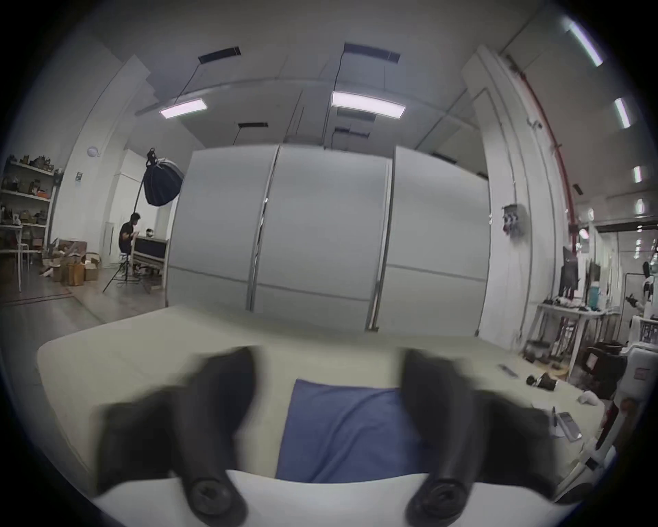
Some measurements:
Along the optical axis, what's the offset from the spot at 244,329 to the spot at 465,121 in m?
2.05 m
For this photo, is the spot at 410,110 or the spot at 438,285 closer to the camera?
the spot at 438,285
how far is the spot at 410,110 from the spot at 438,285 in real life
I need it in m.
5.63 m
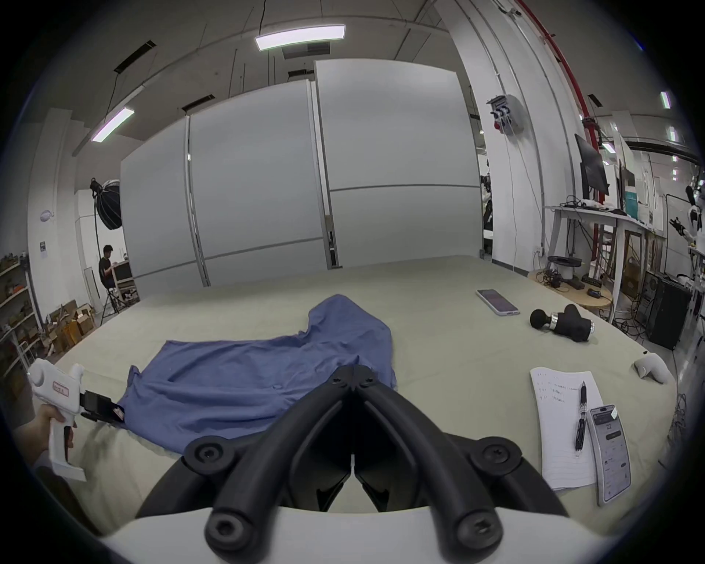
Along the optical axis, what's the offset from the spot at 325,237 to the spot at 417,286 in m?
-0.69 m
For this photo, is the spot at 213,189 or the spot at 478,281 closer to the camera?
the spot at 478,281
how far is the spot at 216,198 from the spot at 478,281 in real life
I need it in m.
1.64 m
